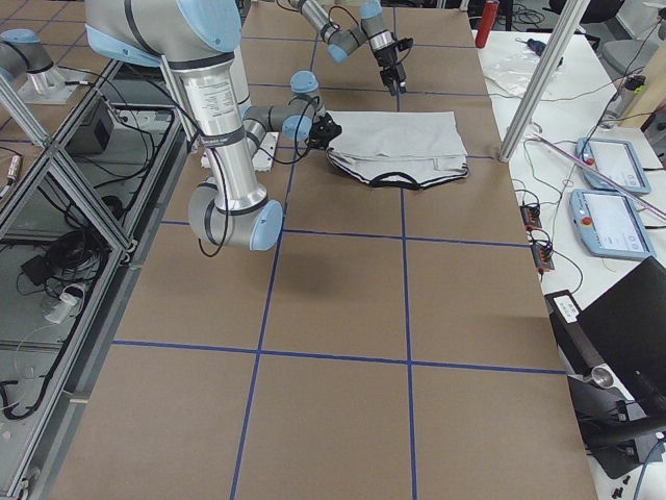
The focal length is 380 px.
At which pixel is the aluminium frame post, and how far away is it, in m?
(571, 17), 1.013 m
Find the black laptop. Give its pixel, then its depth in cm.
(626, 325), 86.6 cm
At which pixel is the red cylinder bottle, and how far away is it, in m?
(488, 18), 1.981 m
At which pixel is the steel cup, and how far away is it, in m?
(603, 375), 1.055 m
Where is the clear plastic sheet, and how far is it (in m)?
(514, 70), 1.972 m
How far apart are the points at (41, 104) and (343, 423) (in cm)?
182.0
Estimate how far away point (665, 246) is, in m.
1.347
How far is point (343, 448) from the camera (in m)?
0.893
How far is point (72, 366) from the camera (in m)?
1.751
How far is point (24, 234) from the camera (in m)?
2.119
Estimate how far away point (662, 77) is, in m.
1.523
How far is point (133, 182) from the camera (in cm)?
234.8
